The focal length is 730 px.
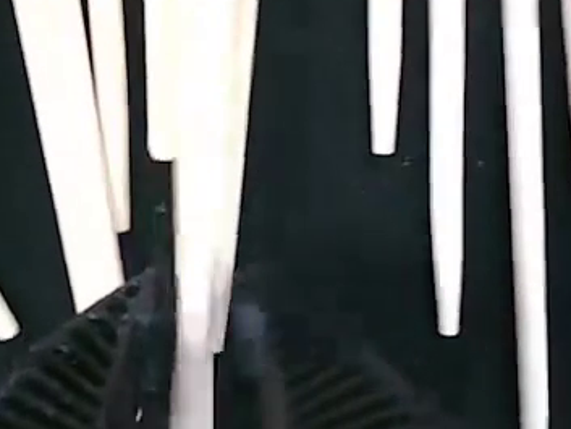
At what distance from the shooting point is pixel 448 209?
0.473 feet

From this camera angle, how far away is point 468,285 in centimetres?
15.2

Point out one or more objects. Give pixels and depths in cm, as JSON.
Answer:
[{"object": "pinched chopstick", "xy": [188, 240], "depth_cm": 13.4}]

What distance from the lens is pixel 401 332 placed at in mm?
154

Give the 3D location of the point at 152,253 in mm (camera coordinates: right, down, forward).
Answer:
(-26, 8, 142)

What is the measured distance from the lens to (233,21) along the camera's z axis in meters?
0.125

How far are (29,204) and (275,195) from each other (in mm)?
46

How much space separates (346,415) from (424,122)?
6.3cm

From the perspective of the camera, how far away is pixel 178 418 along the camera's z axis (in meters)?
0.140

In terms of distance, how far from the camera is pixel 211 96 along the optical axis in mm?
128

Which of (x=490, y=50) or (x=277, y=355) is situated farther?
(x=490, y=50)

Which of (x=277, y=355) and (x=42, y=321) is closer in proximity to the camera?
(x=277, y=355)

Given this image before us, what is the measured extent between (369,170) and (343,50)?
2.3 centimetres

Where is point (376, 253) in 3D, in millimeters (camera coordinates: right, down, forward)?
(18, 8, 147)

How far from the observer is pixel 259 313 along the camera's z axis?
119mm

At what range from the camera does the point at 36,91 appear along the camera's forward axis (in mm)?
126

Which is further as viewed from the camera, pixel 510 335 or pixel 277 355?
pixel 510 335
